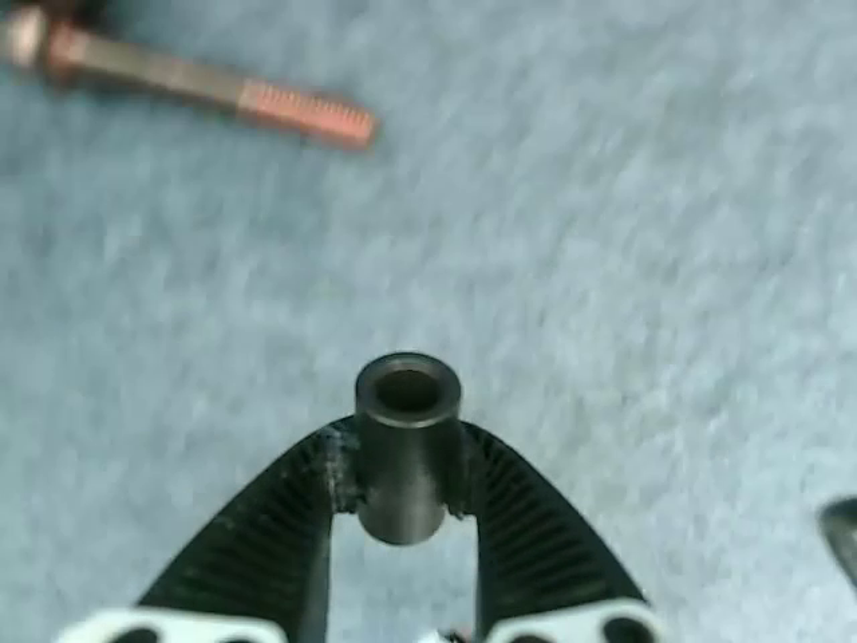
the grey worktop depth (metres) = 0.17
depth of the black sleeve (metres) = 0.10
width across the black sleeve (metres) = 0.02
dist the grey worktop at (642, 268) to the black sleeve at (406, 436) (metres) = 0.10
